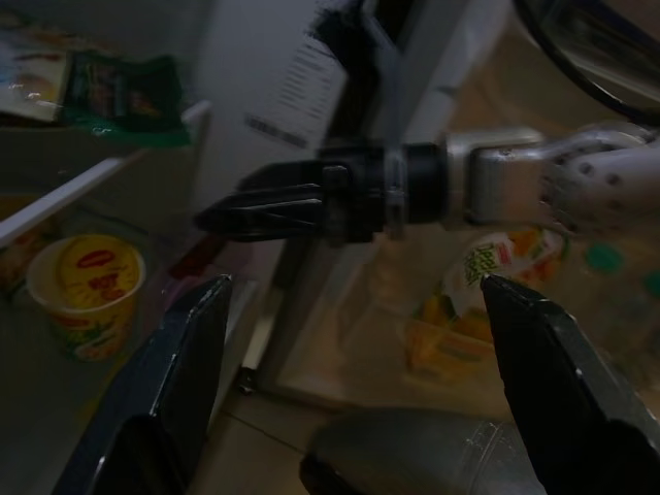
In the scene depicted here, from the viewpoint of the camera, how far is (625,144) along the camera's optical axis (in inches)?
8.45

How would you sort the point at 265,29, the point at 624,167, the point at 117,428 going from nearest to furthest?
the point at 117,428 → the point at 624,167 → the point at 265,29

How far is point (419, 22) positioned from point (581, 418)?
325mm

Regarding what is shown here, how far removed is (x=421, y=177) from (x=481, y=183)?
0.111 ft

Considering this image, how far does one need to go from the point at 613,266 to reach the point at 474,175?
0.27 meters

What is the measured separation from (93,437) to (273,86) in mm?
401

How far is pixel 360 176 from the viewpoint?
0.24m

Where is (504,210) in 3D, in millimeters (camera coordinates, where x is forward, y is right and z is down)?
(245, 100, -21)

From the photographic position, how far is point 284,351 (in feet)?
2.07

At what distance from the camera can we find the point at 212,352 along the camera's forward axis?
92 mm

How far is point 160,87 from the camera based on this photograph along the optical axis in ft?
1.22

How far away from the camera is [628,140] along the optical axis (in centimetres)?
21.5

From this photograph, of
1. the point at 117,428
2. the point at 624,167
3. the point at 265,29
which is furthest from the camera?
the point at 265,29

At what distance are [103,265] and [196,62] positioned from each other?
21.7cm

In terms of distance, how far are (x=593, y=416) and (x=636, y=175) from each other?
188mm

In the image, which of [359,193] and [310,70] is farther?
[310,70]

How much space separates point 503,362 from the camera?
0.324 ft

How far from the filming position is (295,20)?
37.6cm

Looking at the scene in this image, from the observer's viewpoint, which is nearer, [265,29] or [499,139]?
[499,139]

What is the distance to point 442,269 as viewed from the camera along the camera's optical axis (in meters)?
0.45

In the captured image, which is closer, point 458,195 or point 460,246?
point 458,195

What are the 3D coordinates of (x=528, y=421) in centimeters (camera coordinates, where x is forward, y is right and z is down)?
(8.5, 4.0, 3.6)

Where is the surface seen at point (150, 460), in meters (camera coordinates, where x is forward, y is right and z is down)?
(0.069, -0.030, 0.035)
